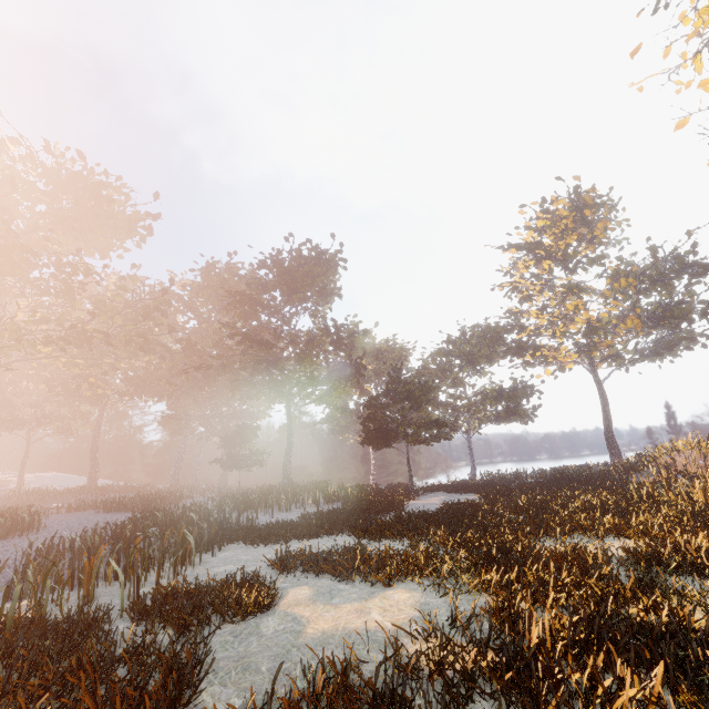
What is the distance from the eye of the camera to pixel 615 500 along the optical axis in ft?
49.2

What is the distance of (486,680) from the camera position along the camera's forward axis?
4152 millimetres

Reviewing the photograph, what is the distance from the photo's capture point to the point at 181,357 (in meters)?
46.7

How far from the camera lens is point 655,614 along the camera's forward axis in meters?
5.08

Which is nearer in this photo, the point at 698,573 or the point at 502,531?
the point at 698,573

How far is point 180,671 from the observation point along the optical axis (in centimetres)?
435

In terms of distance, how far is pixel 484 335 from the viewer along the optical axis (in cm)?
4244

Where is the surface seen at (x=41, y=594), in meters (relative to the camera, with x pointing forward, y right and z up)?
(7.87, -6.95, -5.32)

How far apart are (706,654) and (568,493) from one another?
1513 cm

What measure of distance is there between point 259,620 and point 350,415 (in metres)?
41.6

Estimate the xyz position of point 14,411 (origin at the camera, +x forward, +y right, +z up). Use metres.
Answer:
(53.12, -50.88, -8.55)

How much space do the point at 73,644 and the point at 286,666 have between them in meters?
3.80

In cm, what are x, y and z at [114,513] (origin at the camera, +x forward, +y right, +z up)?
(2834, -1918, -1271)

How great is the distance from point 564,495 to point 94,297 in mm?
43209

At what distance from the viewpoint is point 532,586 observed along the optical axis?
19.5ft

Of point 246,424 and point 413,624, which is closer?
point 413,624

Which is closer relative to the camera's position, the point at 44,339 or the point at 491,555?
the point at 491,555

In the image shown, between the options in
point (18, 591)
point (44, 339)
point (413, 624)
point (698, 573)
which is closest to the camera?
point (413, 624)

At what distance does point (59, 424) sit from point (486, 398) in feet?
215

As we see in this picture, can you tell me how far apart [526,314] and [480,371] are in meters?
8.56

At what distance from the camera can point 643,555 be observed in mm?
7621

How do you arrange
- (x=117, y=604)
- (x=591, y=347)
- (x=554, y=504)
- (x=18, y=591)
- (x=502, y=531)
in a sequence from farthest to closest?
(x=591, y=347)
(x=554, y=504)
(x=502, y=531)
(x=117, y=604)
(x=18, y=591)

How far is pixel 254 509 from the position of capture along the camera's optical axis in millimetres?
23453
